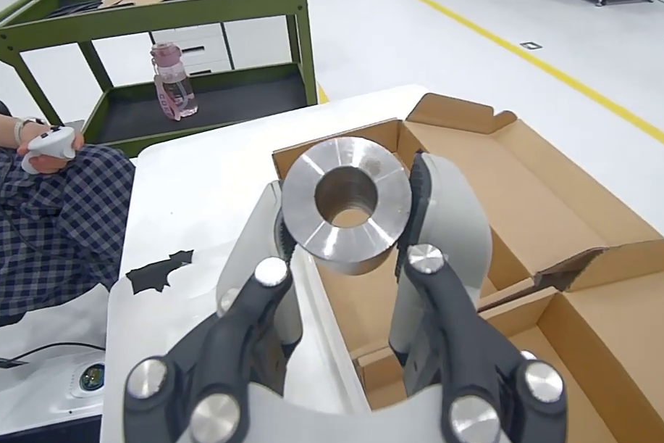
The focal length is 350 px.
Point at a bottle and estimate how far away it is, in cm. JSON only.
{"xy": [174, 86], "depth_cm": 100.4}
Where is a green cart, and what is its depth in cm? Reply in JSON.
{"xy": [129, 121], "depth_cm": 102.6}
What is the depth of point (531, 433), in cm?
6.0
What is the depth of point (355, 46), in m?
2.31
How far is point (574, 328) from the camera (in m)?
0.32
